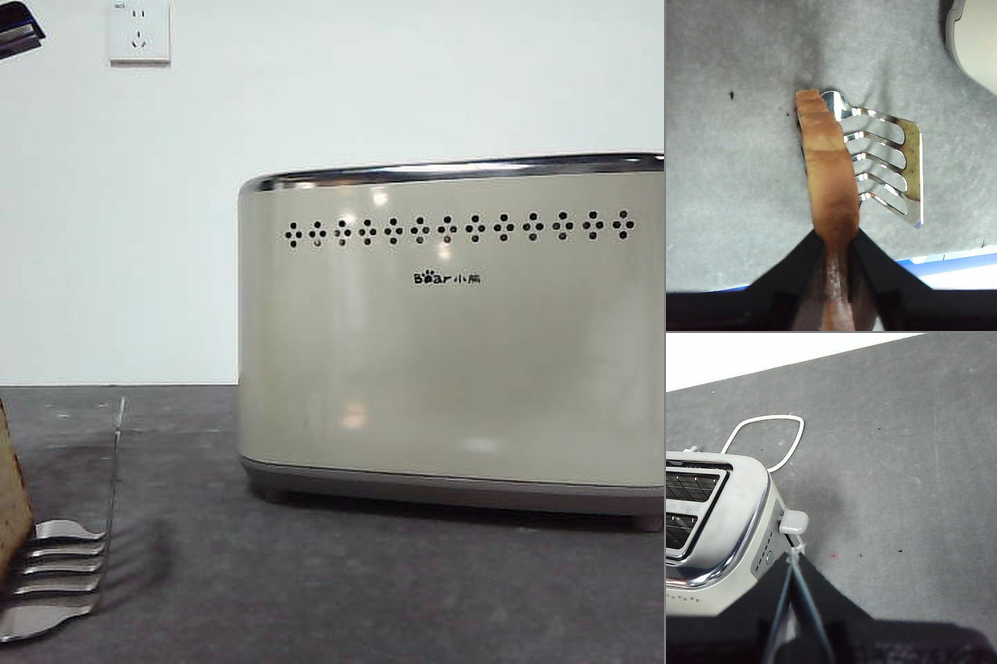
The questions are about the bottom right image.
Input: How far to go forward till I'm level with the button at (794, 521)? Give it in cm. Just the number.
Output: 17.8
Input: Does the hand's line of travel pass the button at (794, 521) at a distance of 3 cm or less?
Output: no
